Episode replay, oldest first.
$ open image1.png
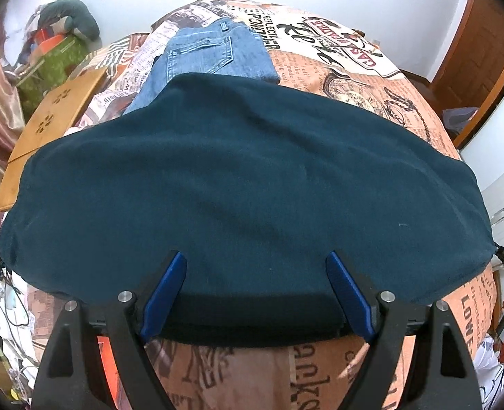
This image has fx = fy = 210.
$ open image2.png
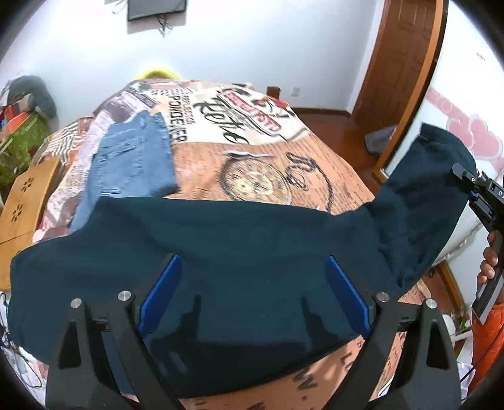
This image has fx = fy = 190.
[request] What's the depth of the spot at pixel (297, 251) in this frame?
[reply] 22.2 cm.
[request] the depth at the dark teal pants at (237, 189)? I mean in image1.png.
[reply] 14.9 cm.
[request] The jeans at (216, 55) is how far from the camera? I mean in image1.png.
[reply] 26.4 cm.
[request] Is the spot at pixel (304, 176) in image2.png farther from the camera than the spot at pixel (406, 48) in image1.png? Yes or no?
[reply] No.
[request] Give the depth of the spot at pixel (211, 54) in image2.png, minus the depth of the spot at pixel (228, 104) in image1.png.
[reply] 91.7 cm.
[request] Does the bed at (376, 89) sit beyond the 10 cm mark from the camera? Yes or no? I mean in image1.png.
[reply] Yes.
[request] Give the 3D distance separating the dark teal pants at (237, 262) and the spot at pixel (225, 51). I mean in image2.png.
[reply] 153.2 cm.
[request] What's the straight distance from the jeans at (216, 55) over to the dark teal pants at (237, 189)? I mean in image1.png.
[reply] 25.3 cm.
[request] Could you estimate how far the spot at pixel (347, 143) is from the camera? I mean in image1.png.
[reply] 17.1 cm.
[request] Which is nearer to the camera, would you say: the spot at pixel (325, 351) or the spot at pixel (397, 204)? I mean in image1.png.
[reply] The spot at pixel (325, 351).
